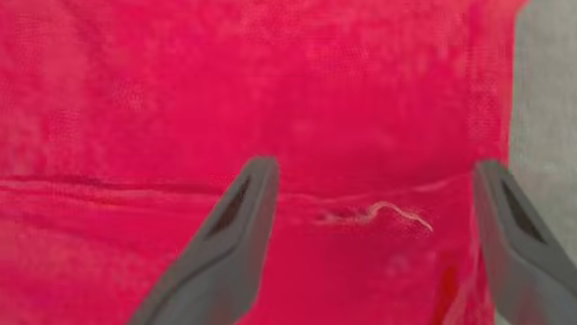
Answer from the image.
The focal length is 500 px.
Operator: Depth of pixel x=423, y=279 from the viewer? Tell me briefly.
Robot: Pixel x=423, y=279 sits about 168 millimetres away.
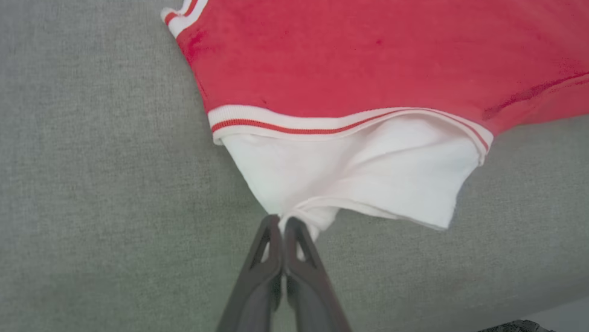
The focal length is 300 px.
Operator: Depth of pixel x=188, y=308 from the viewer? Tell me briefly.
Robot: Pixel x=188, y=308 sits about 151 millimetres away.
